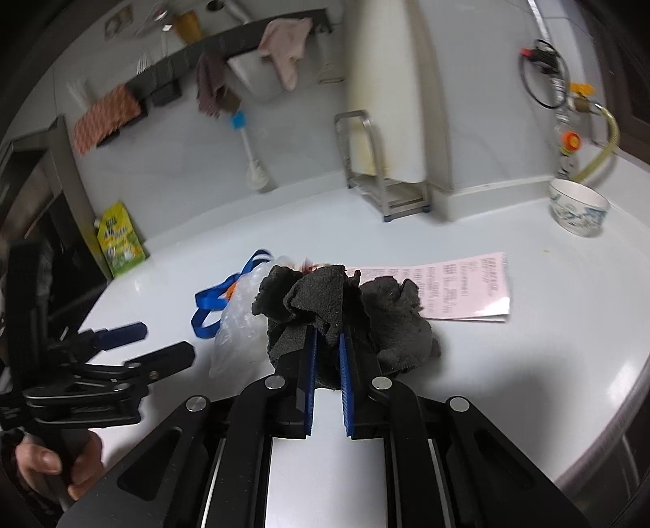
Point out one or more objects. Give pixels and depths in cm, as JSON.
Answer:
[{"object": "dark grey cloth", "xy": [350, 313], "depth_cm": 12.9}, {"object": "pink receipt", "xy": [447, 288], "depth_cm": 19.9}]

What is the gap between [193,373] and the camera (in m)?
0.208

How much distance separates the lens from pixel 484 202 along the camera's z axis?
318 millimetres

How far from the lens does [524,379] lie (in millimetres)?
130

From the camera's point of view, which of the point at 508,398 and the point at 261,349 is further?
the point at 261,349

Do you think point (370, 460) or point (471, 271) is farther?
point (471, 271)

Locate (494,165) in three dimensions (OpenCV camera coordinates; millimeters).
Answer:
(262, -175, 296)

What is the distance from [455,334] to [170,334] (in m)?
0.314

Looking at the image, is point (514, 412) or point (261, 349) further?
point (261, 349)

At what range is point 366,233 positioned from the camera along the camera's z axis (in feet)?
1.147

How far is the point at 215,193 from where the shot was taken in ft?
1.659

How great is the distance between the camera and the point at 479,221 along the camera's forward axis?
313 millimetres

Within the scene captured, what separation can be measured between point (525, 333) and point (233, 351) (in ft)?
0.833

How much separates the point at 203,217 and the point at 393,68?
49.6 cm

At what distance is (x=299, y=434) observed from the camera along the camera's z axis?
67mm

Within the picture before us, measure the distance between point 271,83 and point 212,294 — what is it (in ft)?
1.363

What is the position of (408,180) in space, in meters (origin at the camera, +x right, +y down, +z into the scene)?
(0.097, -0.115, 0.272)

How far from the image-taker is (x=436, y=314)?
0.644 feet
